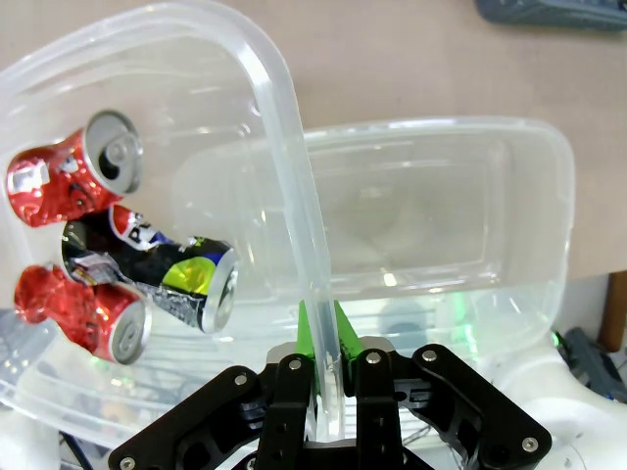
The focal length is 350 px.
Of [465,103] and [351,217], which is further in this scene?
[351,217]

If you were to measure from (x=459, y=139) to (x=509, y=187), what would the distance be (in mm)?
75

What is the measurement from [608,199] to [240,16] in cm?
45.2

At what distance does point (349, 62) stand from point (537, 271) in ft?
1.014

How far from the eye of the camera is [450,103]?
1.003ft

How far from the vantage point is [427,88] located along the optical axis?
303 mm

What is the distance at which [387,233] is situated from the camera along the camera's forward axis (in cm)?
36.1

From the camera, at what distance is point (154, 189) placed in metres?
0.356

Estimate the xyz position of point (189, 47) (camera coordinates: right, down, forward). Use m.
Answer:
(-0.124, -0.195, 0.302)

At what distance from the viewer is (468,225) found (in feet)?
1.140

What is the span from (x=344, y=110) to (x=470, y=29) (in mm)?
152

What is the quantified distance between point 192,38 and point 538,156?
37.2 cm

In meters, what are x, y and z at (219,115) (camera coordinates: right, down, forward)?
(-0.091, -0.124, 0.323)

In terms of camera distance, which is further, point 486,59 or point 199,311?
point 486,59

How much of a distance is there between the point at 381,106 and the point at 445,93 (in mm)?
64

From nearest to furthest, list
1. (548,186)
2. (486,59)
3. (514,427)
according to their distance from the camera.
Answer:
(514,427) < (486,59) < (548,186)

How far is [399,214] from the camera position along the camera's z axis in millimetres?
353

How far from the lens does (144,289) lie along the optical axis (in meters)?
0.173

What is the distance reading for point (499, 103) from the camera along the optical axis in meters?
0.298

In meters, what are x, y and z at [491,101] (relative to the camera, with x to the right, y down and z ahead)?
(0.174, -0.138, 0.299)

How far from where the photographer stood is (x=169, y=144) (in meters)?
0.339

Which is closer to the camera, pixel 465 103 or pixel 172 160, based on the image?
pixel 465 103

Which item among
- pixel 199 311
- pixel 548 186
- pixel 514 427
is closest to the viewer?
pixel 514 427
